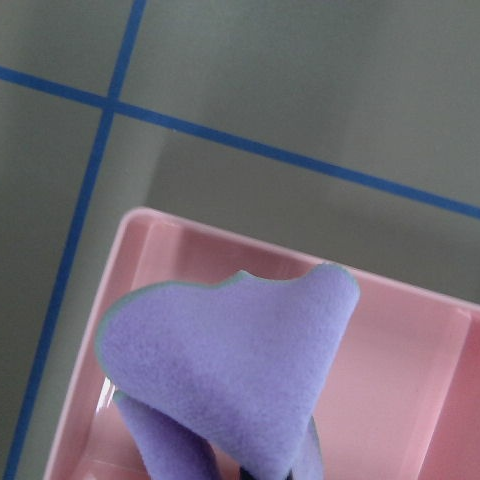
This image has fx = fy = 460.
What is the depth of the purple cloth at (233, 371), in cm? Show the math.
Real size ≈ 8.6 cm
Edges: (104, 371), (329, 371)
Apparent size = 329 - 104 = 225 px
Depth = focal length · real size / apparent size = 460 · 8.6 / 225 = 17.6 cm
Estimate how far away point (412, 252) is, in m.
0.417
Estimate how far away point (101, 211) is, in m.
0.393
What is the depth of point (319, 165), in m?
0.405
